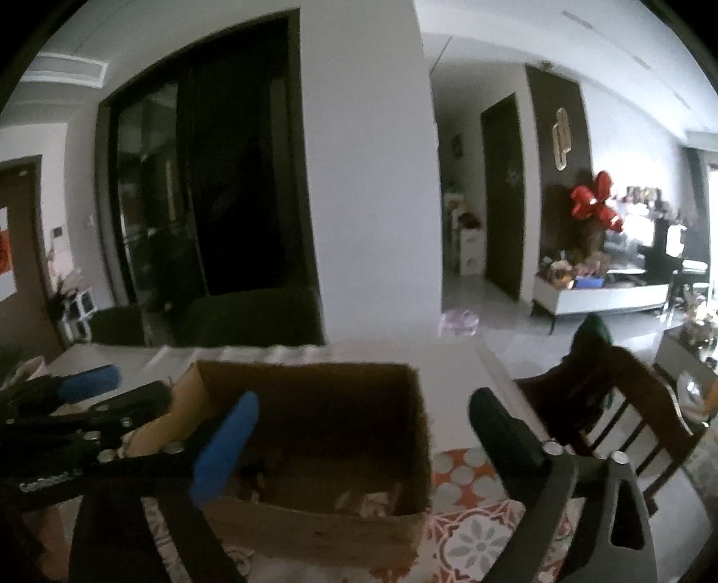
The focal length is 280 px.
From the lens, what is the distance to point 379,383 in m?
0.25

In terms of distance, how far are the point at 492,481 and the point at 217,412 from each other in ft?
1.09

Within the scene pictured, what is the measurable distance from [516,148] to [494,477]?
2.75 m

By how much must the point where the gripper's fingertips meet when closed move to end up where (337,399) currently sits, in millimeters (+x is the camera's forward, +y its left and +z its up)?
(128, 26, -51)

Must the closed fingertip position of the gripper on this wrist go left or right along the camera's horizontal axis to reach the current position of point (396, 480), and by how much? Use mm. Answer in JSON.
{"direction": "right", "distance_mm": 34}

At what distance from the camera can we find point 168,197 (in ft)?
4.05

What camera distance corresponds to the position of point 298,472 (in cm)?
27.5

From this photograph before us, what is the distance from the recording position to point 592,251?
1.79 m

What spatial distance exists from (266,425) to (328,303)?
1.09 metres

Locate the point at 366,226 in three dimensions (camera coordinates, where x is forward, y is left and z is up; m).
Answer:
(1.218, -0.015, 0.374)

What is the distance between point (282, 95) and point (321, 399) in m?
1.52

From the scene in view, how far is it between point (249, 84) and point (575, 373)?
71.31 inches

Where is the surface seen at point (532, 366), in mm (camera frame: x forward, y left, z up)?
(1520, -1092, -370)

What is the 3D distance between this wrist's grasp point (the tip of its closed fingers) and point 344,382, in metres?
0.12

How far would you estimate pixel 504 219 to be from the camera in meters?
2.56

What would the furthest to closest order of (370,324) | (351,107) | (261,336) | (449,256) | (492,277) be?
(449,256) > (492,277) > (370,324) > (351,107) > (261,336)

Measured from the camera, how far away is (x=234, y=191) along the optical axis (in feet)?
4.19

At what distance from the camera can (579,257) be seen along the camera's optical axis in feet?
6.00

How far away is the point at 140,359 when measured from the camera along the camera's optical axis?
1.803 feet

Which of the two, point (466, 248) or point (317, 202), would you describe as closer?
point (317, 202)

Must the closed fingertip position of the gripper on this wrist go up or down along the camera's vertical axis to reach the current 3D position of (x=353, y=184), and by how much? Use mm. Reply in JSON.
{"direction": "up", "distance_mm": 588}

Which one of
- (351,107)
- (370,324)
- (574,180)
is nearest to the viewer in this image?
(351,107)

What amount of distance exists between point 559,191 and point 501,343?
139.5cm

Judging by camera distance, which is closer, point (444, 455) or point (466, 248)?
point (444, 455)

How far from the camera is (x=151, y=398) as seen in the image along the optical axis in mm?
103

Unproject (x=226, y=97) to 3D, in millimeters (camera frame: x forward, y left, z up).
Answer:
(1050, 757, 1170)
